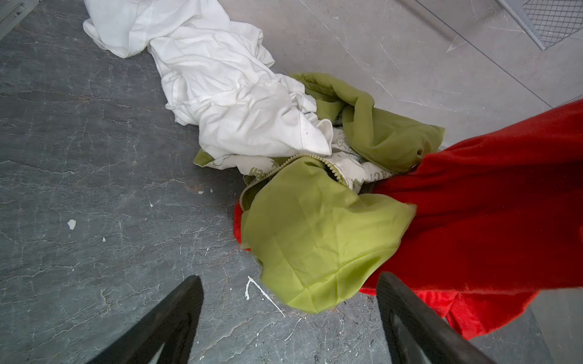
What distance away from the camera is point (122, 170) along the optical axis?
0.851 feet

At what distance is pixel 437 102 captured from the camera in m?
0.56

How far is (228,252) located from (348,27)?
444mm

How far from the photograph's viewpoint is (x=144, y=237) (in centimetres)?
24.2

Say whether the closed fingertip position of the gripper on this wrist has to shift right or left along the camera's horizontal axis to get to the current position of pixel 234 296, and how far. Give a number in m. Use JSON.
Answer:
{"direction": "left", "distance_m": 0.071}

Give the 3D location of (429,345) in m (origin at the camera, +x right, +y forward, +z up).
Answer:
(0.042, 0.063, -0.049)

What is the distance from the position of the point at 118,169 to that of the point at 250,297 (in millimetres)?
228

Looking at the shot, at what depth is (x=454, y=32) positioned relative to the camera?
41.1 centimetres

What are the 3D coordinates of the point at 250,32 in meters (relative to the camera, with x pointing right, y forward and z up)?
(-0.078, 0.387, 0.251)

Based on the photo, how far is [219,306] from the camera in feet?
0.81

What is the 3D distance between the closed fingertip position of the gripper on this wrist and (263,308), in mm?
208

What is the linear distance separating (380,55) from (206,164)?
427 millimetres

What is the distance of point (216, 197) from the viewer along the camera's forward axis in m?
0.30

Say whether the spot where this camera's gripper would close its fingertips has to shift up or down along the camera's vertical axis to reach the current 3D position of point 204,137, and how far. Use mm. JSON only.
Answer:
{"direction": "up", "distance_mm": 97}

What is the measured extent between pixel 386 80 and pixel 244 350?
0.57m

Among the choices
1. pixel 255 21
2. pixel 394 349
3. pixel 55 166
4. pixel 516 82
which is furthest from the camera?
pixel 516 82

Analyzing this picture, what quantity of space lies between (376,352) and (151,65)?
55.3 centimetres

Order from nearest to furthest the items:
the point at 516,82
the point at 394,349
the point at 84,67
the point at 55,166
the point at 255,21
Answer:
the point at 394,349, the point at 55,166, the point at 84,67, the point at 255,21, the point at 516,82

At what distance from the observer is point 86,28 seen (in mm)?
300

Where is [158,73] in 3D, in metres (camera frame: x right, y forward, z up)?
(-0.219, 0.338, 0.156)

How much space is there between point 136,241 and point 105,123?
0.16 meters

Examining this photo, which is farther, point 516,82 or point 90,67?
point 516,82

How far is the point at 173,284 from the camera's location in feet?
0.77

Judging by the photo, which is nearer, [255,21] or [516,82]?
[255,21]

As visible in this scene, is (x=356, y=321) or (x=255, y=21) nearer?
(x=356, y=321)

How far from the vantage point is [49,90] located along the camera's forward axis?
259 mm

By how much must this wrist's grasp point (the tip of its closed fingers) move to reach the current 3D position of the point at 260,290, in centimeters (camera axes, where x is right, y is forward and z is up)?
(-4.1, 17.8, -9.5)
